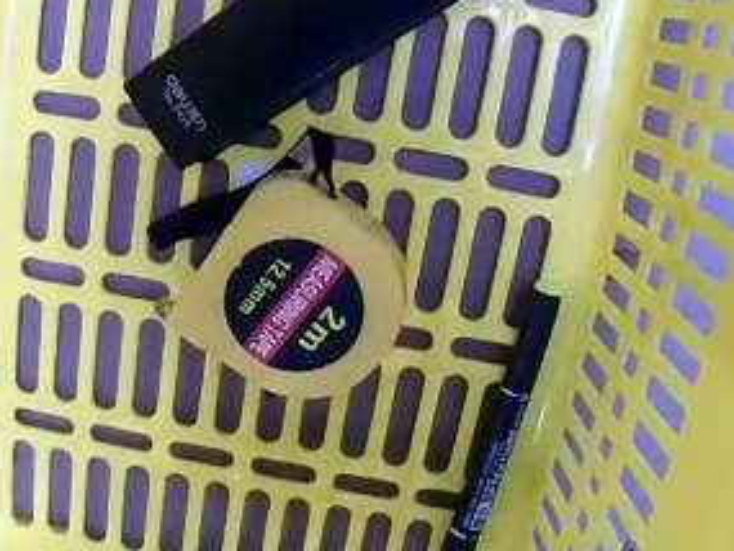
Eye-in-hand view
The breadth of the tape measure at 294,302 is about 6 centimetres.
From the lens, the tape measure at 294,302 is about 26 centimetres away.
